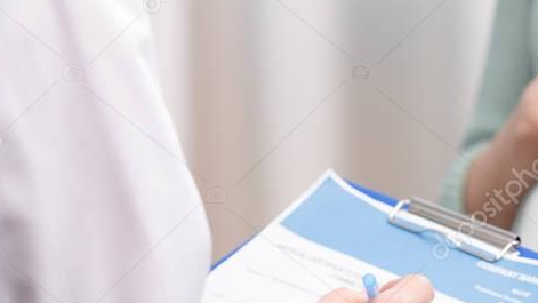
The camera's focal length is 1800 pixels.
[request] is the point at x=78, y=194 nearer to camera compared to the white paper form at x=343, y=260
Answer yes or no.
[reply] Yes
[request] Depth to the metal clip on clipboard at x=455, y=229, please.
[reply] 4.3 feet
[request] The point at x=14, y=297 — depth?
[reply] 3.2 feet
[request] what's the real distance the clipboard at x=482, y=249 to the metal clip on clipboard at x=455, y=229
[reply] 0.1 feet
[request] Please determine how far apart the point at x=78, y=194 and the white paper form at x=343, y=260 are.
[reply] 1.2 feet
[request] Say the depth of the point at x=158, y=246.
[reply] 3.3 feet
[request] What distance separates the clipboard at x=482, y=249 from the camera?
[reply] 4.2 feet
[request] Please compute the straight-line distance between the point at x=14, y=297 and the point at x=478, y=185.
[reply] 2.2 feet
